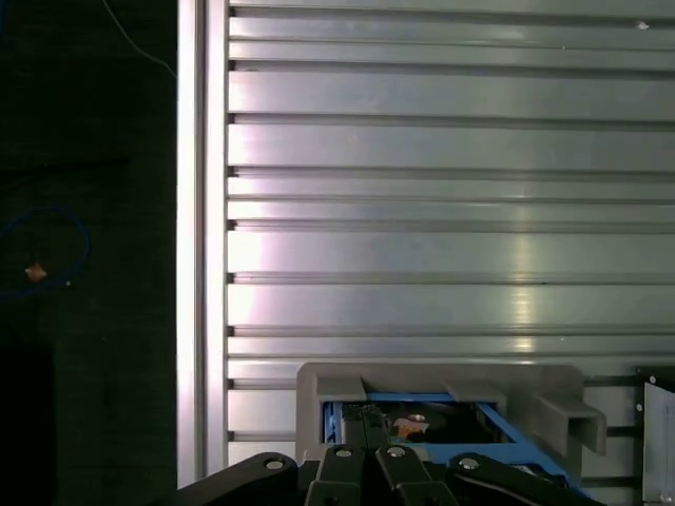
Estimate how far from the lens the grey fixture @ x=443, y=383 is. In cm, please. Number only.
31.1
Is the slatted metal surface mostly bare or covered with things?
The slatted metal surface is mostly bare.
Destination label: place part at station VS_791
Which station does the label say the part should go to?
Station VS_791
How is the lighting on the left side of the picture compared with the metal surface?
Much darker on the left
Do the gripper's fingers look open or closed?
The gripper looks closed or nearly closed, with its fingers close together.
